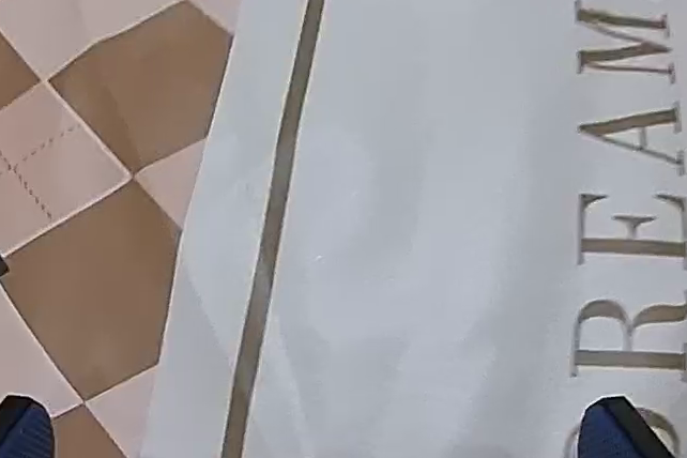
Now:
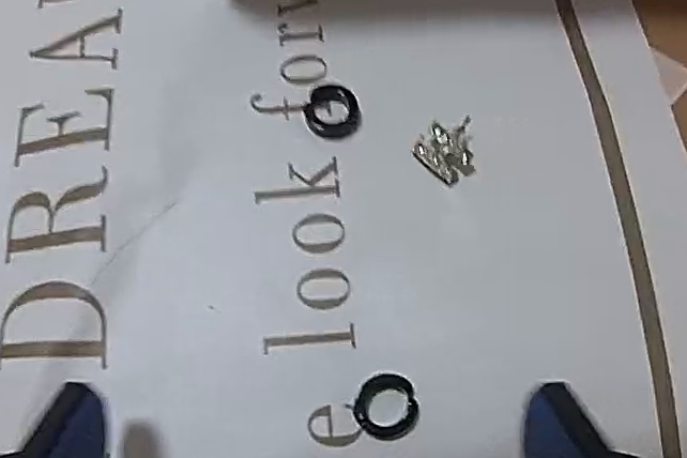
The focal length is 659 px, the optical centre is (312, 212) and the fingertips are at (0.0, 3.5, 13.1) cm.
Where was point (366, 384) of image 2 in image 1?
out of view
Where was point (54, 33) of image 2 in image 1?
[605, 110]
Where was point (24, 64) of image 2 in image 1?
[572, 137]
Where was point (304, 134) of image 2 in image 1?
out of view
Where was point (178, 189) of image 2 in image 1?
out of view
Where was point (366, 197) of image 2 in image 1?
out of view
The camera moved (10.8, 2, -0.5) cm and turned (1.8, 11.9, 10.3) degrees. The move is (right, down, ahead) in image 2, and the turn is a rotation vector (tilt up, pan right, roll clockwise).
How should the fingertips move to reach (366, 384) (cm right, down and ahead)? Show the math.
Match in image 1: out of view, so can't triangulate
Depth ≈ 13.2 cm
Right of the camera ≈ 1.1 cm
Down from the camera ≈ 3.6 cm
Offset = (right, down, depth) − fingertips = (1.1, 3.6, 13.2) − (0.0, 3.5, 13.1) = (1.1, 0.1, 0.1) cm
Between the fingers? yes
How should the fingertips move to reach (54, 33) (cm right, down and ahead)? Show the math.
Match in image 1: (605, 110)
Lens distortion: too large to triangulate
Depth ≈ 17.1 cm
Right of the camera ≈ -7.3 cm
Down from the camera ≈ -5.0 cm
Offset = (right, down, depth) − fingertips = (-7.3, -5.0, 17.1) − (0.0, 3.5, 13.1) = (-7.3, -8.5, 4.0) cm
Between the fingers? no
